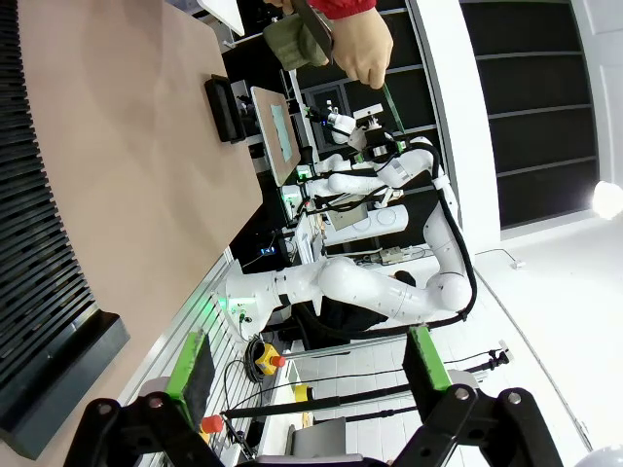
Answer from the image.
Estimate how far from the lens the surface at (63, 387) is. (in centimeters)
22.2 centimeters
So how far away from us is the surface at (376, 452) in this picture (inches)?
94.3 inches
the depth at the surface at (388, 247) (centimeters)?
537.0 centimeters
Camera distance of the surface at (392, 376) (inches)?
128.2 inches
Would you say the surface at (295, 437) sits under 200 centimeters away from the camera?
yes
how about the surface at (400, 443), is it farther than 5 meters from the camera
no
